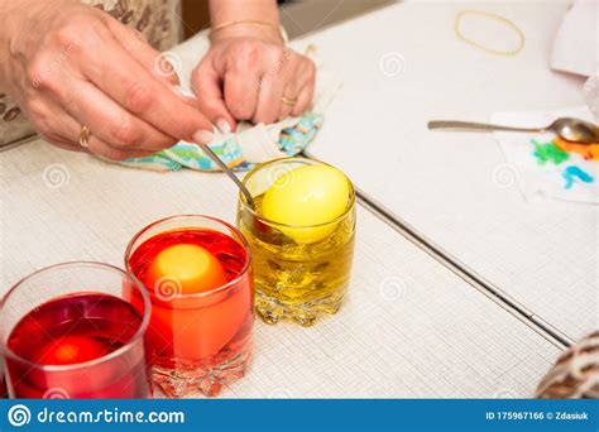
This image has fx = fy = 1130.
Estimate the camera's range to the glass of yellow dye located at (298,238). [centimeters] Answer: Approx. 64.1 cm
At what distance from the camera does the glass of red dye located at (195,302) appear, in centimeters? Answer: Approx. 58.2 cm
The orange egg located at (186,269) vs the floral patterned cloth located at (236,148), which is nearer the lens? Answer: The orange egg
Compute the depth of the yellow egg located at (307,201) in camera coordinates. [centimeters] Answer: Approx. 65.2 cm
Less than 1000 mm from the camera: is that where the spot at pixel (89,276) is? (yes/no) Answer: Yes
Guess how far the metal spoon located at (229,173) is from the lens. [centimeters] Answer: Approx. 66.6 cm
